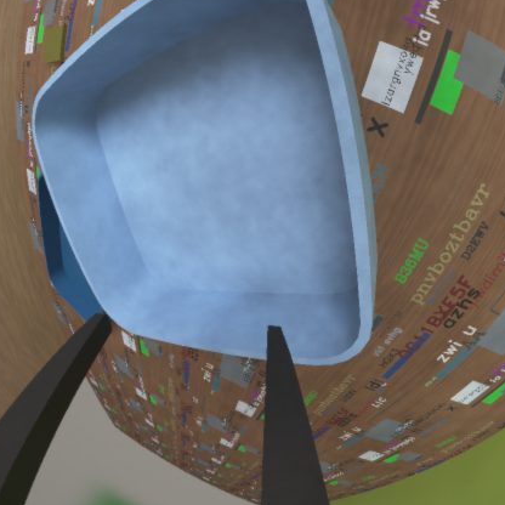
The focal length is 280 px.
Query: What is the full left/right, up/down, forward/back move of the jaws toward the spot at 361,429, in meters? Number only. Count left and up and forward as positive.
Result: (-0.177, -0.329, 0.114)
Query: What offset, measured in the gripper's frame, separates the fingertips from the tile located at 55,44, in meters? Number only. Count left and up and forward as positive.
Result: (0.244, 0.219, 0.226)
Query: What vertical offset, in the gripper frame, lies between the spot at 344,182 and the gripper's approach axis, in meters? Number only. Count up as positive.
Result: 0.035
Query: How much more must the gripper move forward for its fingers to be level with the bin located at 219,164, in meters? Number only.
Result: 0.157
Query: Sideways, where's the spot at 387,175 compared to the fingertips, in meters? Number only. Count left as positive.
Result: -0.124
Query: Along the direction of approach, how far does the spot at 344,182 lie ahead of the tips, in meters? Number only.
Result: 0.122
